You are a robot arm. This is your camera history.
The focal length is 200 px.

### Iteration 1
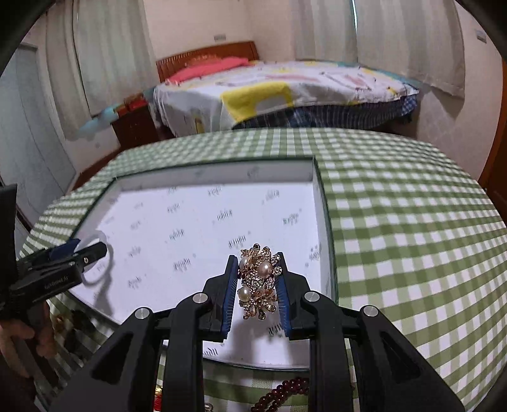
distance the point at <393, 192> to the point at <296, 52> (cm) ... 214.4
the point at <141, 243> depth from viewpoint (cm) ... 20.3

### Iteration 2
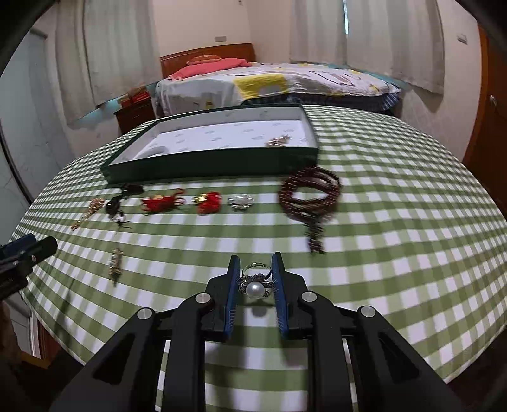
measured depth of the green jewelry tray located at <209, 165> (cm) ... 21.9
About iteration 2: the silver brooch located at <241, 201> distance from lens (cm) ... 18.8

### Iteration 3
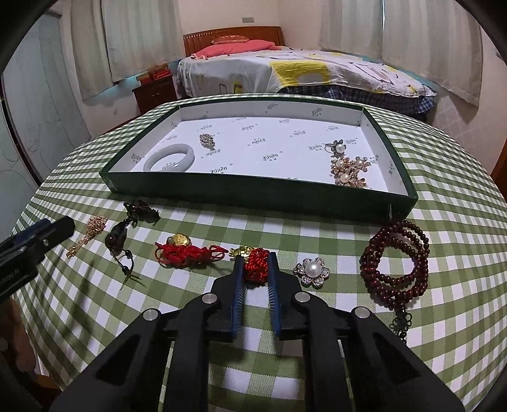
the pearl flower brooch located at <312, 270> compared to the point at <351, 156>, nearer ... pearl flower brooch located at <312, 270>
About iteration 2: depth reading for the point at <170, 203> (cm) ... 19.2

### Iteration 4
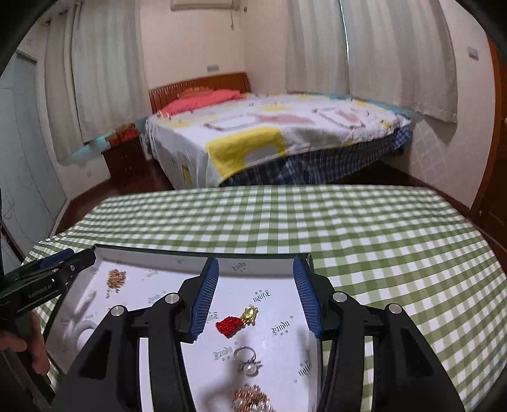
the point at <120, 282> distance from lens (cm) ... 21.4

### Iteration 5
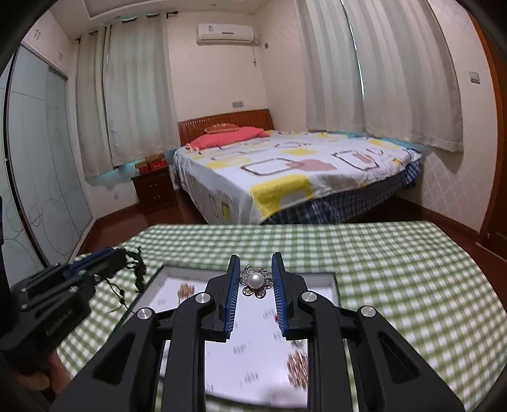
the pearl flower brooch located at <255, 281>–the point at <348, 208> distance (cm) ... 78.6
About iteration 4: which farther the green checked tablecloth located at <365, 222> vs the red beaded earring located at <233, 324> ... green checked tablecloth
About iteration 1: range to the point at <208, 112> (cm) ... 51.2
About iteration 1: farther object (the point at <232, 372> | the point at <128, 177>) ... point at <128, 177>
